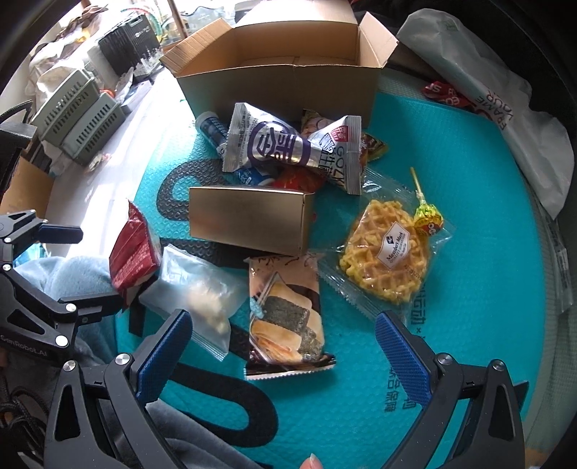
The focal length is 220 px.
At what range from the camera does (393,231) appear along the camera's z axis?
162mm

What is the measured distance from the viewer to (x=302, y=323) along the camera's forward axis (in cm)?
15.4

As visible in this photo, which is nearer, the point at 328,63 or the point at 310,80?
the point at 310,80

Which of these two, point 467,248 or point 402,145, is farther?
point 402,145

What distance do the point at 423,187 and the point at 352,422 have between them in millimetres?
243

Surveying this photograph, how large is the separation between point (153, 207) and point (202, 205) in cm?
10.9

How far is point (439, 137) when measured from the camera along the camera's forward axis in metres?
0.222

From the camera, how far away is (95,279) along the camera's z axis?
0.611ft

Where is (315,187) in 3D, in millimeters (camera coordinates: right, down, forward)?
(27, -52, 190)

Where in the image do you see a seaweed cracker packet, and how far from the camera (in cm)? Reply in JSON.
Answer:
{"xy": [285, 314], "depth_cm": 15.7}

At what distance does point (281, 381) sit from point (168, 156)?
0.967 feet

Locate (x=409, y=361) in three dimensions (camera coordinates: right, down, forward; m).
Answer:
(0.050, 0.046, 0.070)

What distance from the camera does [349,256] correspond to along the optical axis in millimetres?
163

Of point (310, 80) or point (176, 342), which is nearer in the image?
point (176, 342)

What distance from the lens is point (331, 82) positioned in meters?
0.177

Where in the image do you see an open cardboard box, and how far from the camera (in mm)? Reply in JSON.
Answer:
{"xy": [281, 81], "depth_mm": 184}

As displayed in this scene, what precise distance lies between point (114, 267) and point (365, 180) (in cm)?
25.8

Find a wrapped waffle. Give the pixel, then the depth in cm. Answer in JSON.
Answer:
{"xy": [386, 256], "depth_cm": 15.2}

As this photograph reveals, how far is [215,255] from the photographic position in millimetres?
201

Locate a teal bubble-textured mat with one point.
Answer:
[469,152]

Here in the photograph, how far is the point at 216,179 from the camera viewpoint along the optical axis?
9.01 inches

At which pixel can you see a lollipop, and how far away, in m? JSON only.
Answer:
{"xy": [427, 220], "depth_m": 0.148}

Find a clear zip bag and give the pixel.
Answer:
(197, 299)
